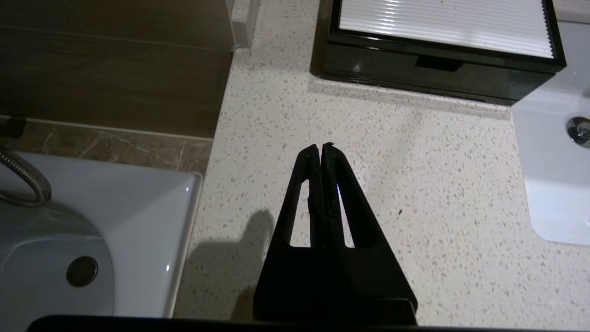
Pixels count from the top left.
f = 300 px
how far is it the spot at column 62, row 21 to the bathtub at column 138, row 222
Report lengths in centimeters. 30.0
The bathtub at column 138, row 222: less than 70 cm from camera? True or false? True.
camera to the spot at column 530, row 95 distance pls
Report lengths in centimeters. 46.7
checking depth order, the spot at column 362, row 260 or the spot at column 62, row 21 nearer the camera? spot at column 362, row 260
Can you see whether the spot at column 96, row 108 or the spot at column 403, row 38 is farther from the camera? spot at column 96, row 108
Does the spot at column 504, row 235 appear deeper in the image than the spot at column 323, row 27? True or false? False.
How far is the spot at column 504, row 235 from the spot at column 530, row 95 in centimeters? 31.9
